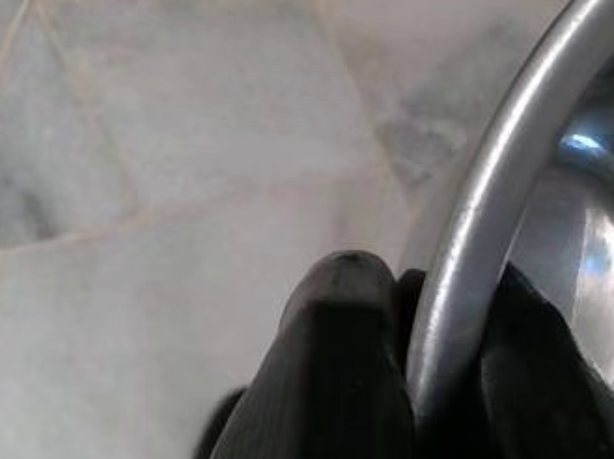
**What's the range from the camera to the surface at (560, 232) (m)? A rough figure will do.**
0.14 m

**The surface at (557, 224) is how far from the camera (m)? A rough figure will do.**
0.14 m

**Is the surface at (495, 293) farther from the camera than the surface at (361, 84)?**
No

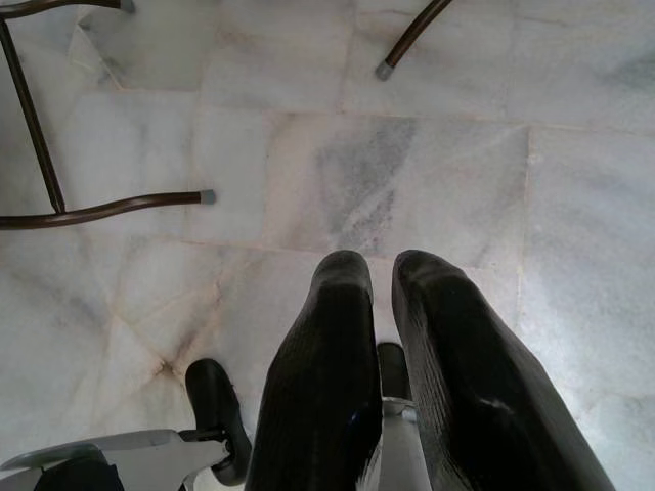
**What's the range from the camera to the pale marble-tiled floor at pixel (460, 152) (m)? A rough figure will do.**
0.68 m

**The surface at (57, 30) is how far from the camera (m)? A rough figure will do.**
0.90 m

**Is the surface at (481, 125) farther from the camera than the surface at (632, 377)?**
Yes

